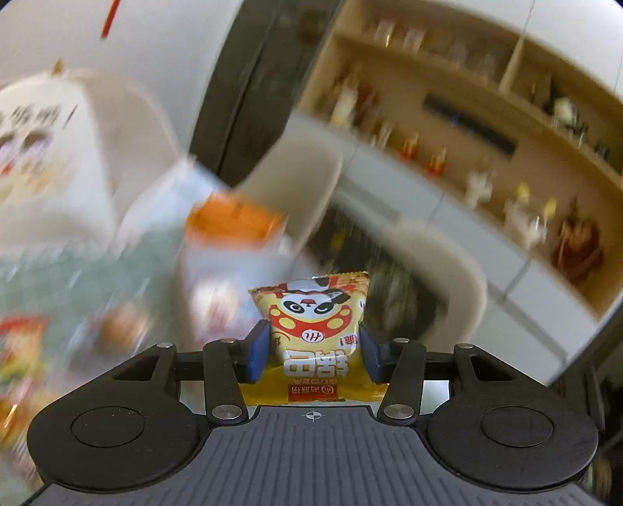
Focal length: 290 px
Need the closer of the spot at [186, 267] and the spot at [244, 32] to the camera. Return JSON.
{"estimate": "spot at [186, 267]"}
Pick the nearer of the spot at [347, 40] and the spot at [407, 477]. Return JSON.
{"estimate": "spot at [407, 477]"}
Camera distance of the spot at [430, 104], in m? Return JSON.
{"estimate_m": 1.179}
